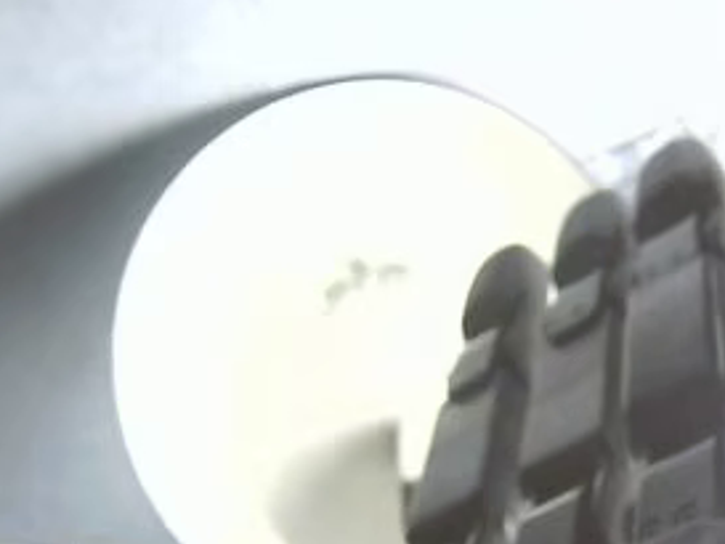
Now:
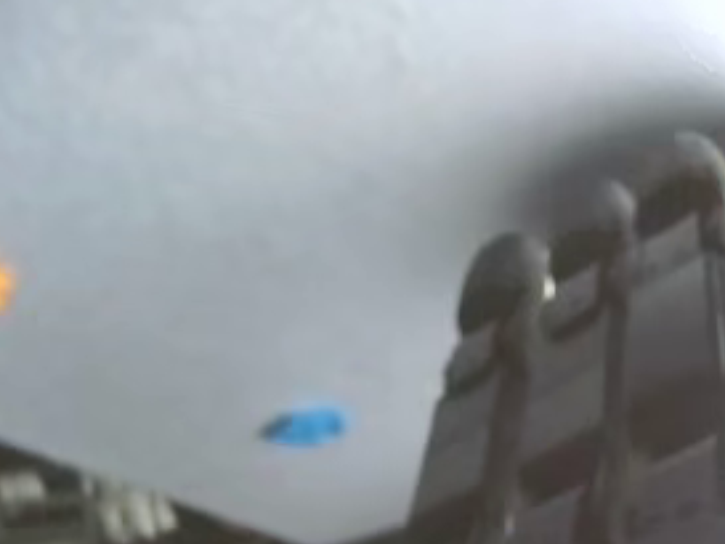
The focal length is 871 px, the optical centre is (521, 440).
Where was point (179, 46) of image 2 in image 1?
[29, 113]
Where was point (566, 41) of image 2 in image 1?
[450, 73]
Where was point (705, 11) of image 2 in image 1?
[588, 33]
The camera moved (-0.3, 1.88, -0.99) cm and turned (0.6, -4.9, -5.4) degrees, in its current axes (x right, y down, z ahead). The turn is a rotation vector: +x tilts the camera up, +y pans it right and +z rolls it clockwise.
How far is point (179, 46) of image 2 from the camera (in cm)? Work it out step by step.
Match in image 1: (29, 113)
Lens distortion: small
Without the rotation = (29, 113) rotated by (-0.6, 4.9, 5.4) degrees = (155, 97)
Shift in y = 97 - 46 = 51 px
Pixels from centre = 97 - 440 = -343 px
Depth = (focal length · move down - pixels from centre · move ahead) / shift = (871 · 1.88 - (-343) · (-0.99)) / 51 = (1637.48 - 339.57) / 51 = 1297.91 / 51 = 25.4 cm
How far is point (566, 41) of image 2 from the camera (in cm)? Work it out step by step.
Match in image 1: (450, 73)
Lens distortion: small
Without the rotation = (450, 73) rotated by (-0.6, 4.9, 5.4) degrees = (559, 83)
Shift in y = 83 - 41 = 42 px
Pixels from centre = 83 - 440 = -357 px
Depth = (focal length · move down - pixels from centre · move ahead) / shift = (871 · 1.88 - (-357) · (-0.99)) / 42 = (1637.48 - 353.43) / 42 = 1284.05 / 42 = 30.6 cm
